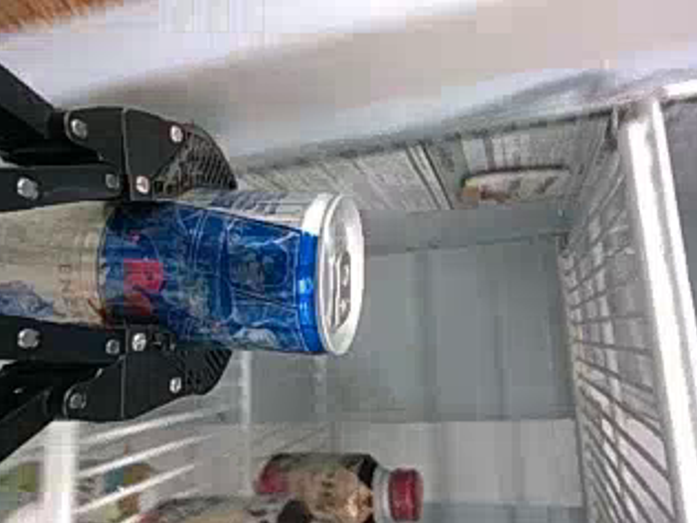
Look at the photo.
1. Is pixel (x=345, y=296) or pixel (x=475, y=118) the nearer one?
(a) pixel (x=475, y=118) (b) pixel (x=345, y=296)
(b)
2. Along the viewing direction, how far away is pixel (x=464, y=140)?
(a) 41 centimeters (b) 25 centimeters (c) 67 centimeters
(b)
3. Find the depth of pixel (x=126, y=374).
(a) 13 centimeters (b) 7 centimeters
(a)
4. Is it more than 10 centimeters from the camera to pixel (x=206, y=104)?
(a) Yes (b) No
(a)
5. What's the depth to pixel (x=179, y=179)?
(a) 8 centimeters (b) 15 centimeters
(b)
